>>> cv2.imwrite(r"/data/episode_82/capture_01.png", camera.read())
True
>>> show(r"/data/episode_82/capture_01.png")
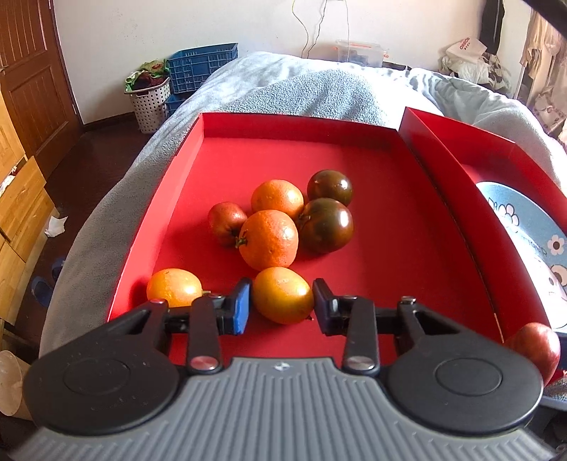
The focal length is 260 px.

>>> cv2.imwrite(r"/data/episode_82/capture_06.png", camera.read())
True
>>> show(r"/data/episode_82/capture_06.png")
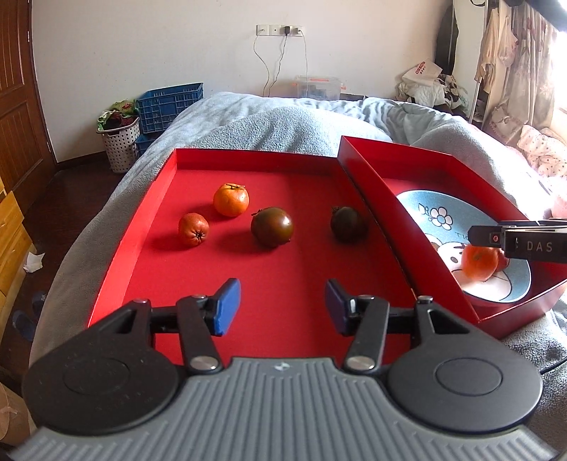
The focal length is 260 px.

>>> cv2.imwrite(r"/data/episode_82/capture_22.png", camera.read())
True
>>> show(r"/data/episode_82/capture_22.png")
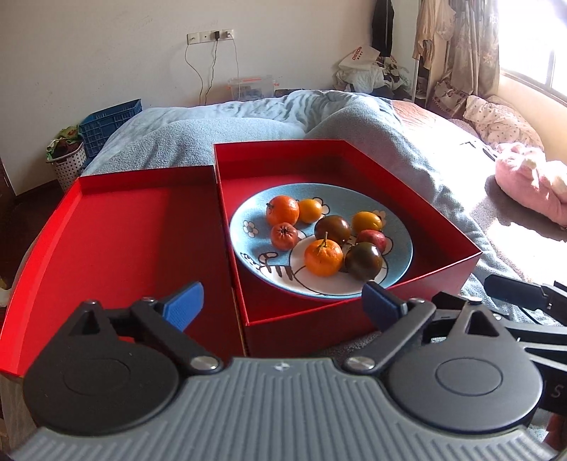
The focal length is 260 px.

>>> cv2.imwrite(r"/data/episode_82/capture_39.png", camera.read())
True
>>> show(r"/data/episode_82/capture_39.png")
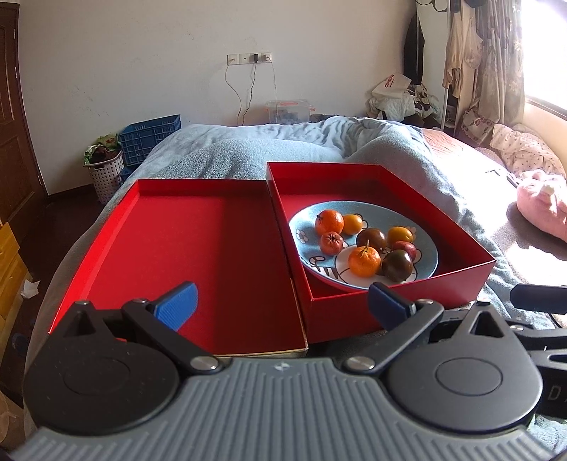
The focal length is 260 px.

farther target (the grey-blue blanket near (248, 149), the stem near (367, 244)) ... The grey-blue blanket.
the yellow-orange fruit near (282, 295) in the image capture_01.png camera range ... 12.9 cm.
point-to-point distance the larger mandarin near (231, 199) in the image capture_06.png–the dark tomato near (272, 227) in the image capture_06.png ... 6.1 cm.
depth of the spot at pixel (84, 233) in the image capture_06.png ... 32.6 cm.
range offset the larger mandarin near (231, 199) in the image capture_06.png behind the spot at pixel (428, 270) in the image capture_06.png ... 9.2 cm.
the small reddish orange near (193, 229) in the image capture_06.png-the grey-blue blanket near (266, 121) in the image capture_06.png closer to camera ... The small reddish orange.
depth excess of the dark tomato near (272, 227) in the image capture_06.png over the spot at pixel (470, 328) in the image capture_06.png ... 17.7 cm.
